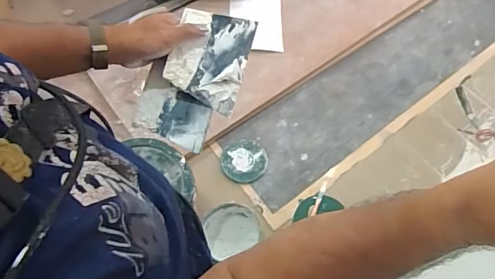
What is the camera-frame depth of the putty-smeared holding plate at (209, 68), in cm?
55.3
